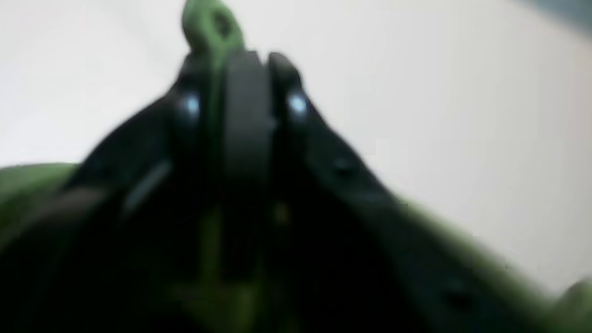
Camera-to-point at <510, 72> range?
45.9 cm.
Camera-to-point at <567, 240> range?
40.9 cm.
Camera-to-point at <79, 225> range?
7.2 cm.
Camera-to-point at <101, 9> range?
32.0 cm.
Camera-to-point at <447, 134> range?
40.1 cm.
